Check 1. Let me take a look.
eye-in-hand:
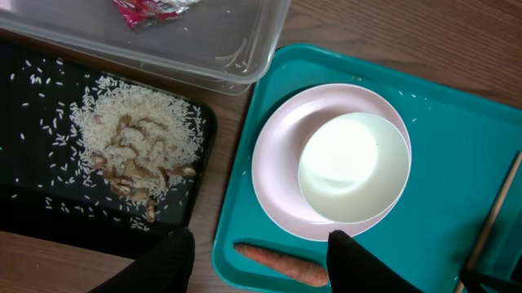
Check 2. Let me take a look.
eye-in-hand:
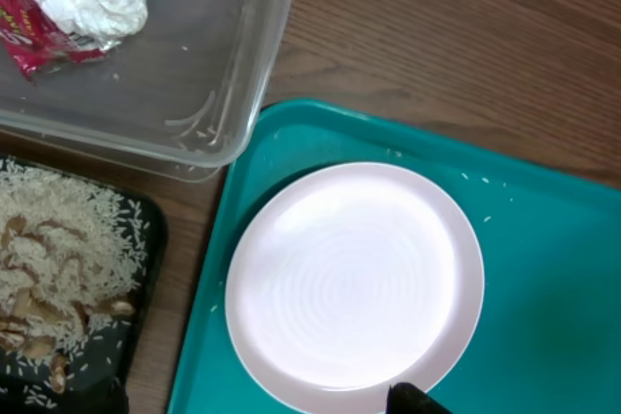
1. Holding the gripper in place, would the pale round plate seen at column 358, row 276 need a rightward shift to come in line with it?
no
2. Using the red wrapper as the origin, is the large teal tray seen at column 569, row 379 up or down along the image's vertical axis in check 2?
down
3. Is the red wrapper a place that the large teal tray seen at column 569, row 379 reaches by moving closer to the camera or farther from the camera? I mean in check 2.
closer
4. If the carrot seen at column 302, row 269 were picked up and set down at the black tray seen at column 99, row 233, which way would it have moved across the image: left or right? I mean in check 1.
left
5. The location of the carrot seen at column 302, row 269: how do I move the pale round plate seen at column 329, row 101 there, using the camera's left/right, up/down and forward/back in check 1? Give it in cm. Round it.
2 cm to the left / 20 cm down / 3 cm forward
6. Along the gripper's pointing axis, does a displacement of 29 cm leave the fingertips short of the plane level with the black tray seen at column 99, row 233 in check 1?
no
